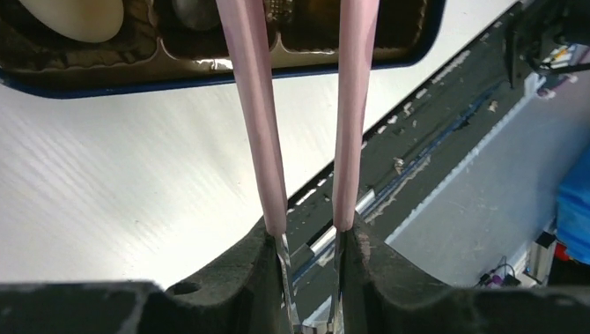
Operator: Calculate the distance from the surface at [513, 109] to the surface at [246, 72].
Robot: 41.1 centimeters
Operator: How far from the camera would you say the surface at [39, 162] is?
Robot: 16.2 centimeters
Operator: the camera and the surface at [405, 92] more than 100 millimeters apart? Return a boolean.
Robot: True
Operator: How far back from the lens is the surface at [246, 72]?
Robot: 7.4 centimeters
